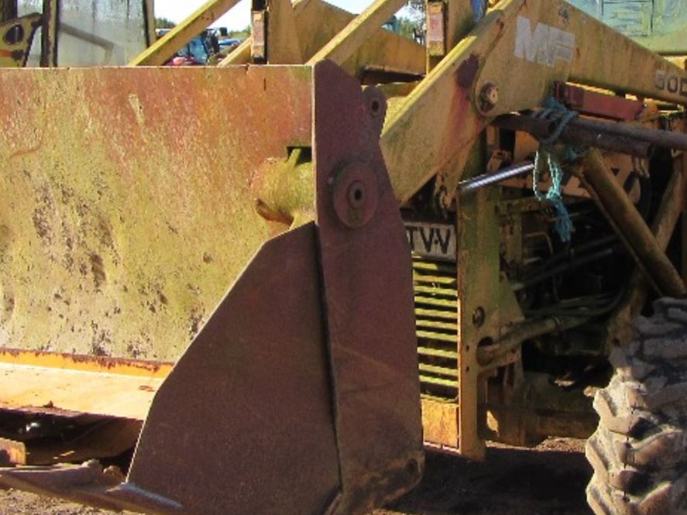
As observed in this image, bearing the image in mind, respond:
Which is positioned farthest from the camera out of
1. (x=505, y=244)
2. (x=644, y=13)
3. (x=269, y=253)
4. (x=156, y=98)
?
(x=644, y=13)

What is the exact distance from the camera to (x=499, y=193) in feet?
13.0

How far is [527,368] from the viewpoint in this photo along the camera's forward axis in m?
4.61

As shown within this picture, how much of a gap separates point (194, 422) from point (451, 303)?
1351mm

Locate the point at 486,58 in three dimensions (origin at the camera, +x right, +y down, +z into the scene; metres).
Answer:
(0.42, -0.59, 3.56)

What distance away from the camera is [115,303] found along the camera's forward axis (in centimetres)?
374

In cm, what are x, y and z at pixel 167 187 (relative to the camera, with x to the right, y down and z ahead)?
(-50, -21, 354)

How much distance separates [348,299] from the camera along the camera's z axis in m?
3.01

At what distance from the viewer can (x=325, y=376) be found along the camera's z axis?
2992 mm

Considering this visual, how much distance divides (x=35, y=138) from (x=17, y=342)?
659 millimetres

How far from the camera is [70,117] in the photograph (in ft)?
12.0

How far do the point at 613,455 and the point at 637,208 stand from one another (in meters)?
1.07

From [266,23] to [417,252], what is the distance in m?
1.03

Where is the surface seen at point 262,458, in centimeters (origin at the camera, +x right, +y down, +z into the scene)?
(-18, 47, 290)

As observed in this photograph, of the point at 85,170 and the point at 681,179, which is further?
the point at 681,179

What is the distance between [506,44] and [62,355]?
1.66m

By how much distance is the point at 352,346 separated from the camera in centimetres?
302

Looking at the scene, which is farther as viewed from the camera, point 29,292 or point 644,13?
point 644,13

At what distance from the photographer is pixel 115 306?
12.3 ft

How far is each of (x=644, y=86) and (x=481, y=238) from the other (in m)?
0.94

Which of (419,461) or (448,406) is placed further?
(448,406)

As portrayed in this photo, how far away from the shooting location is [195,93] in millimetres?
3342

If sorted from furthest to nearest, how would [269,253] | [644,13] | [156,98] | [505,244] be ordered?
1. [644,13]
2. [505,244]
3. [156,98]
4. [269,253]
